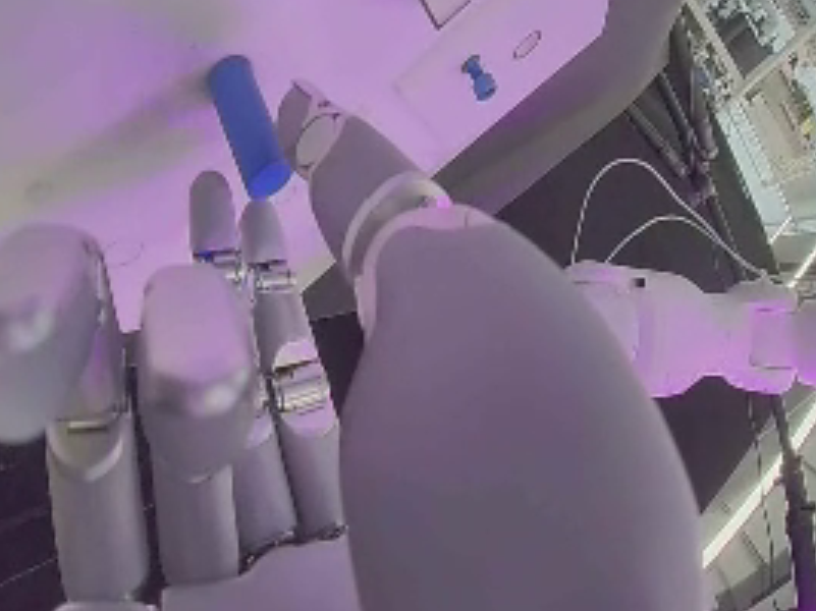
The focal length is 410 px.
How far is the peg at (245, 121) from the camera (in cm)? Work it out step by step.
Real size ~ 4.7 cm
Endpoints: (220, 59), (273, 192)
Size in the image = sqrt((273 - 220)**2 + (192 - 59)**2) = 143 px
Distance = focal length * real size / size in the image = 410 * 4.7 / 143 = 13.5 cm
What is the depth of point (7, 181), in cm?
11.4
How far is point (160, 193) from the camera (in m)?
0.179
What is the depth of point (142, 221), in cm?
18.8
